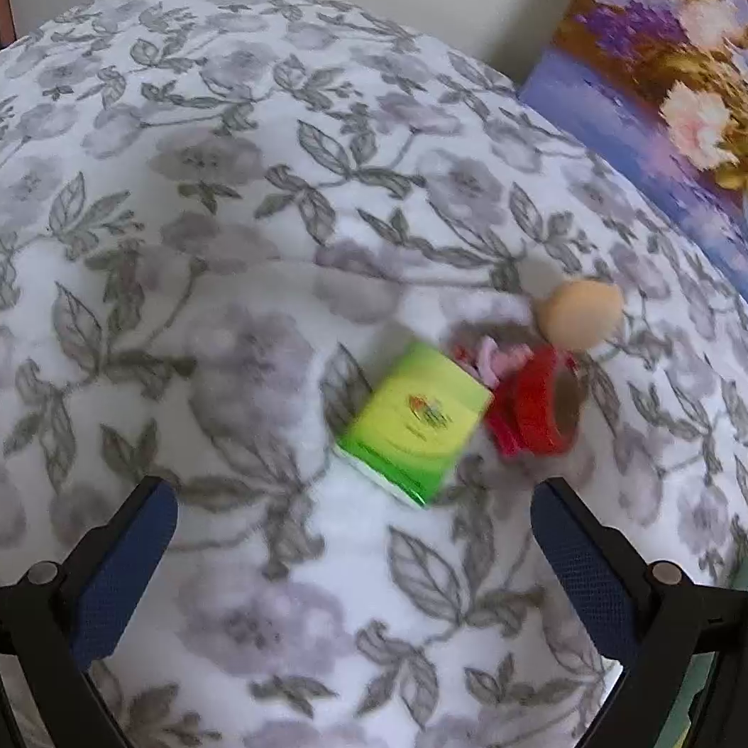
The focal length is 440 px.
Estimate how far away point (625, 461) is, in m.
0.223
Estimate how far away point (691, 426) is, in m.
0.242
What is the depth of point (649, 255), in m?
0.294
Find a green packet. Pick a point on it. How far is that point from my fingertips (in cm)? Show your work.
Where the fingertips would meet: at (350, 472), depth ≈ 13.1 cm
Green packet: at (414, 429), depth ≈ 18.4 cm
Forward = object depth − fingertip depth = 18.4 − 13.1 = 5.3 cm
Right of the fingertips ≈ 2.7 cm
Down from the fingertips ≈ -0.4 cm
Total distance = √(forward² + right² + down²) = √(5.3² + 2.7² + (-0.4)²) = 6.0 cm
